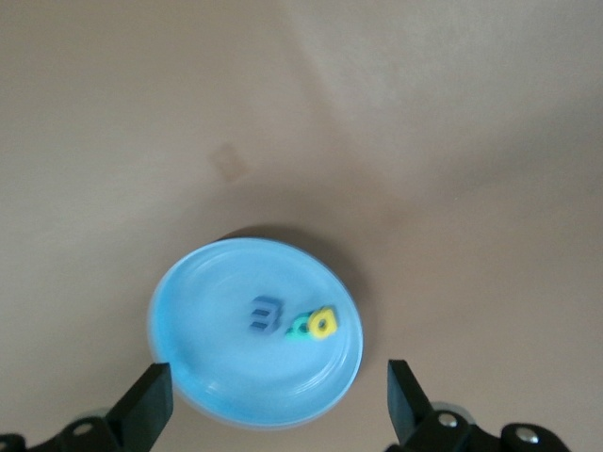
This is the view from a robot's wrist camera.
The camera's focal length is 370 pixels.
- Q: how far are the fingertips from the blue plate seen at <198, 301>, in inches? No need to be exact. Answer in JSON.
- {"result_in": 8}
